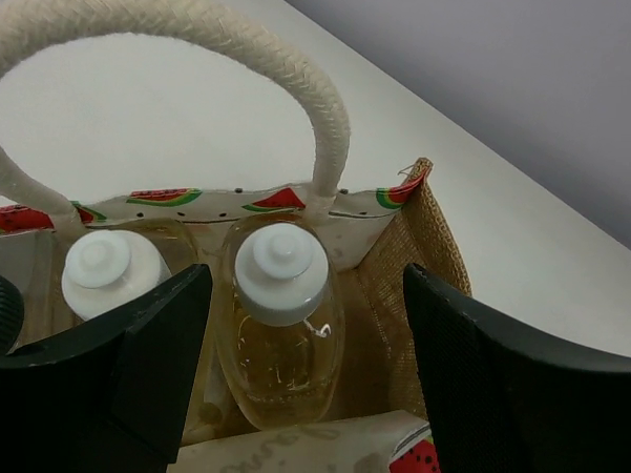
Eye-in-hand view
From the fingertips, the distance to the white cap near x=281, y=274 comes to 2.8 centimetres.
